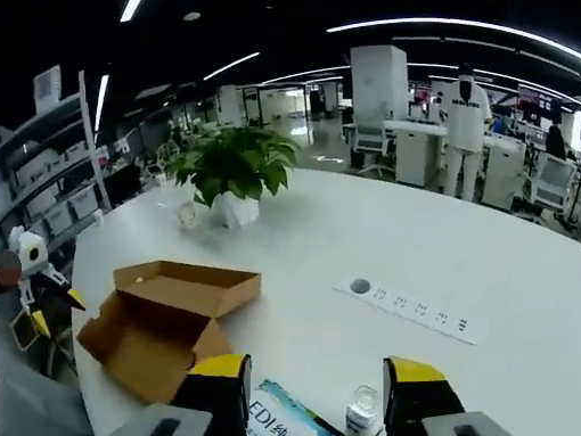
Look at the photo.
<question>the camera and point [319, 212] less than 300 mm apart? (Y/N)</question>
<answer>N</answer>
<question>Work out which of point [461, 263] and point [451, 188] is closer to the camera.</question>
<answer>Point [461, 263] is in front.</answer>
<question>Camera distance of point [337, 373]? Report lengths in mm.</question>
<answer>About 287 mm.</answer>
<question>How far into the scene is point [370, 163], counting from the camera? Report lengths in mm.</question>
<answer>3379 mm, roughly.</answer>
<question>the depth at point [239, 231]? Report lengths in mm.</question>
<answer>Its depth is about 718 mm.</answer>
